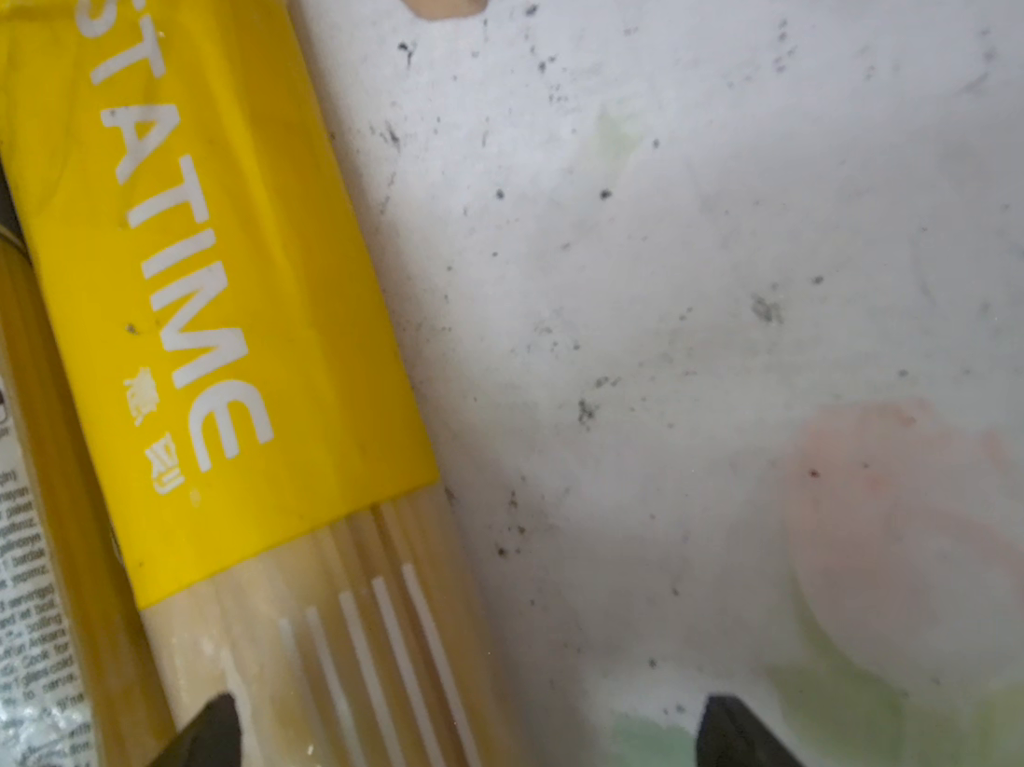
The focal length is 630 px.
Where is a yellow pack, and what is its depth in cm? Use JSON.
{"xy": [242, 395], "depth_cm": 10.7}
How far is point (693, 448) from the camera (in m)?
0.11
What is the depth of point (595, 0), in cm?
11.4
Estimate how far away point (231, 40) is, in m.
0.12
